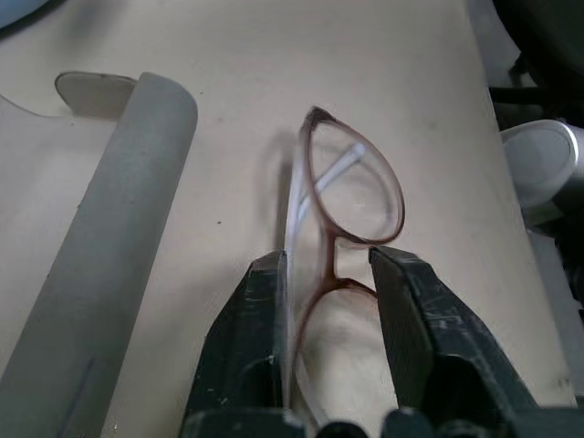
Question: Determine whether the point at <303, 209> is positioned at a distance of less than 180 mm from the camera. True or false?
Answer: true

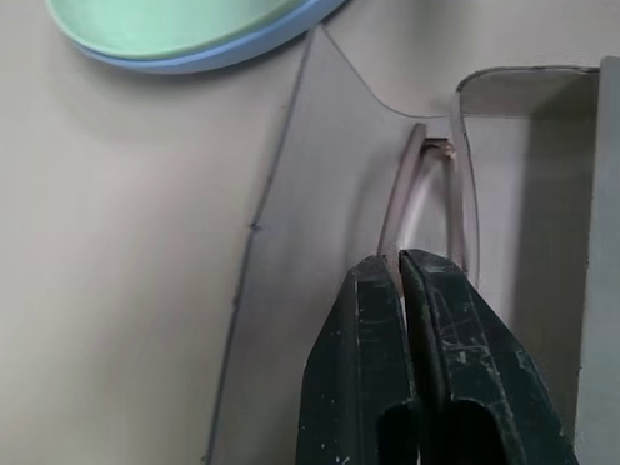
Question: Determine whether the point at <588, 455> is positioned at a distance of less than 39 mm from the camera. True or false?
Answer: false

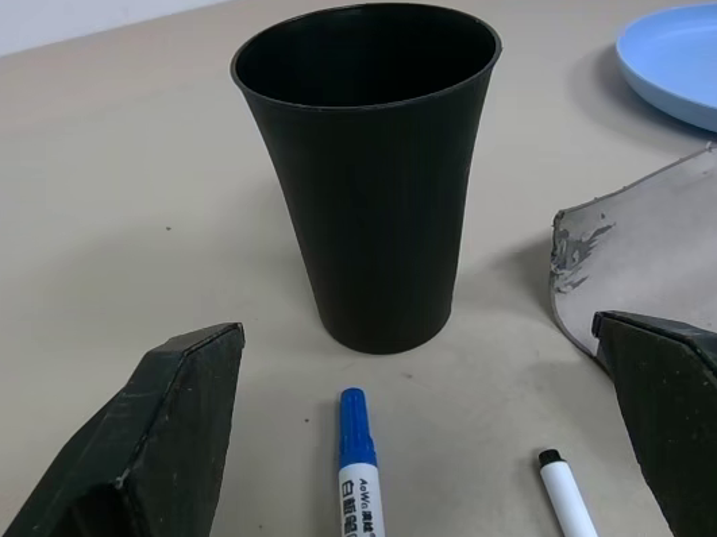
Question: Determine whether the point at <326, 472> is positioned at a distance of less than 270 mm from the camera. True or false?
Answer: true

